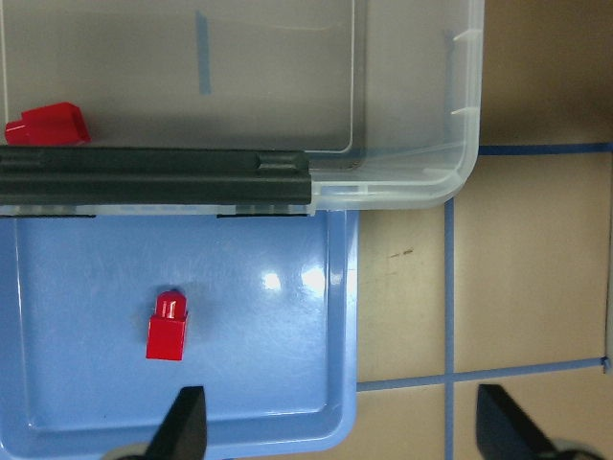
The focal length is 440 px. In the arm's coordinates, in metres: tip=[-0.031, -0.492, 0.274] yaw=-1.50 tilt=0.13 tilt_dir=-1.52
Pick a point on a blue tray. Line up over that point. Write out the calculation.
Blue tray: pixel (266, 283)
Going straight down, the gripper lands at: (283, 261)
Gap right in the image ≈ -0.018 m
Gap up in the image ≈ -0.021 m
Image right, in the arm's axes = (cos(yaw), sin(yaw)) = (cos(-1.50), sin(-1.50)) = (0.071, -0.997)
Image up, in the arm's axes = (-sin(yaw), cos(yaw)) = (0.997, 0.071)
Move = gap right · image right + gap up · image up = -0.018 · (0.071, -0.997) + (-0.021) · (0.997, 0.071) = (-0.022, 0.016) m
Goal = tip + move = (-0.031, -0.492) + (-0.022, 0.016) = (-0.053, -0.476) m
Distance to move = √((-0.022)² + 0.016²) = 0.027 m
Lined up before moving (within 0.02 m)? 0.027 ≥ 0.02, so no
